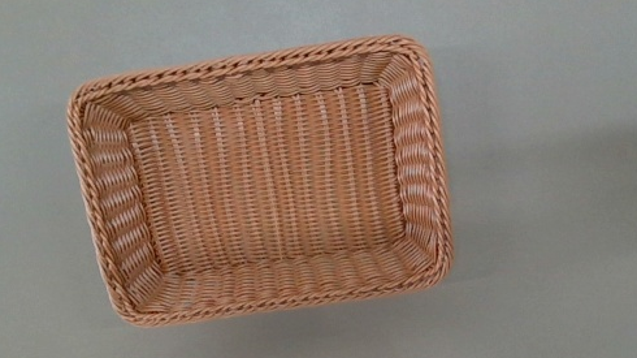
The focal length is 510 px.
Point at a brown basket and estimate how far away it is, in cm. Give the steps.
Pixel: (271, 181)
Opposite edges: (87, 209), (442, 156)
Apparent size = sqrt((442 - 87)**2 + (209 - 156)**2) = 359 px
True size ~ 33.9 cm
Depth = focal length * true size / apparent size = 510 * 33.9 / 359 = 48.2 cm
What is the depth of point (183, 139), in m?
0.523
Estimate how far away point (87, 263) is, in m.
0.549
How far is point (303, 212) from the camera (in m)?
0.539
